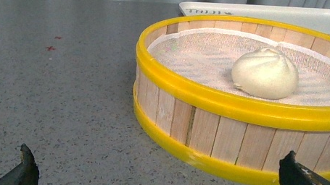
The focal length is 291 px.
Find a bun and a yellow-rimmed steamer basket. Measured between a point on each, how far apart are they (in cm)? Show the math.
Bun: at (264, 74), depth ≈ 24.9 cm
Yellow-rimmed steamer basket: at (217, 135), depth ≈ 19.9 cm
Offset in the image plane ≈ 7.4 cm
Depth offset = 24.9 − 19.9 = 5.0 cm
Distance = √(offset in the image plane² + depth offset²) = √(7.4² + 5.0²) = 8.9 cm
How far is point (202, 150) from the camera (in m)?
0.211
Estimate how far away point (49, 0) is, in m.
0.687
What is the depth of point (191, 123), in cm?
20.7
